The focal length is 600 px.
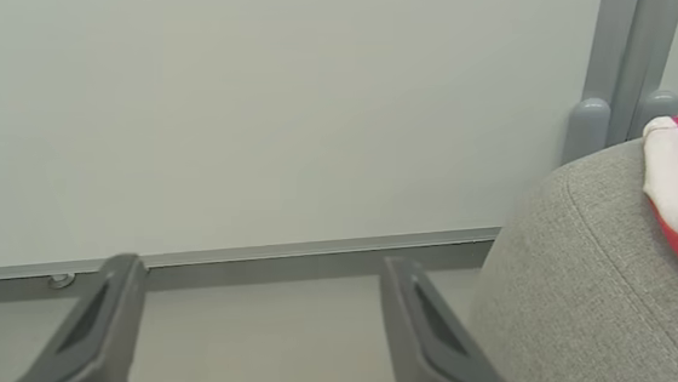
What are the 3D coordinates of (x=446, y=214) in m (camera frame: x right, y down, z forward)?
(0.125, 0.029, 0.738)

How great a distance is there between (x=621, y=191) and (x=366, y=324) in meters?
0.418

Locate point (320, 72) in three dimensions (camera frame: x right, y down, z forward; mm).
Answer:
(-21, -121, 625)

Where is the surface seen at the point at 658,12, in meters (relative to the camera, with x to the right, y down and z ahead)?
(0.302, -0.170, 0.630)

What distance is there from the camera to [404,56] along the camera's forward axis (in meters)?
0.626

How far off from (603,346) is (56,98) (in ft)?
1.821

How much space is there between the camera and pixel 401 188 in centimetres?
71.2

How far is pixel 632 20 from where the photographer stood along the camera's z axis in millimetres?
637

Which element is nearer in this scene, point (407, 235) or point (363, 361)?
point (363, 361)

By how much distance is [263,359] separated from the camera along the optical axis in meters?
0.684

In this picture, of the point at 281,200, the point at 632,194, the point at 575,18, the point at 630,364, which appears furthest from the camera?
the point at 281,200

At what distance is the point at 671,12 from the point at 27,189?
2.322 feet

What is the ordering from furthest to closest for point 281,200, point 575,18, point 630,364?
point 281,200
point 575,18
point 630,364

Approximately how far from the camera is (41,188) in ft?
2.189

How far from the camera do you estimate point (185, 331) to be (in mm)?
725

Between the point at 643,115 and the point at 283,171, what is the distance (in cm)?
38.1

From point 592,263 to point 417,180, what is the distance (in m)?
0.380

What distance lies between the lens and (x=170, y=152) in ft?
2.161

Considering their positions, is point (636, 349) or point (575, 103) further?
point (575, 103)

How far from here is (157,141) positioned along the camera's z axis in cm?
64.9

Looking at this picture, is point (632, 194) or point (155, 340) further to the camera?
point (155, 340)

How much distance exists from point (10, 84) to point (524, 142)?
562 millimetres

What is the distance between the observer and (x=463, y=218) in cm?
74.5
